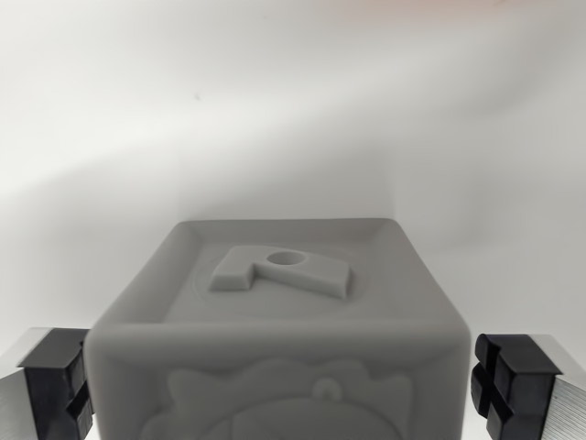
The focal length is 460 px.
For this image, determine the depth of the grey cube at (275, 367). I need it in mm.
approximately 69mm
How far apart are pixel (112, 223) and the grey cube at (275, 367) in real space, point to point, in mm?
approximately 68mm
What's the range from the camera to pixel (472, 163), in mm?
approximately 111mm
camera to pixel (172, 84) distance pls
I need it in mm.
approximately 106mm
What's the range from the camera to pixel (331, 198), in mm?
approximately 114mm
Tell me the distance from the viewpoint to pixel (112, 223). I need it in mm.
approximately 116mm
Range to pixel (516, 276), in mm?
approximately 120mm
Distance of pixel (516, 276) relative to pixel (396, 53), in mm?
approximately 64mm
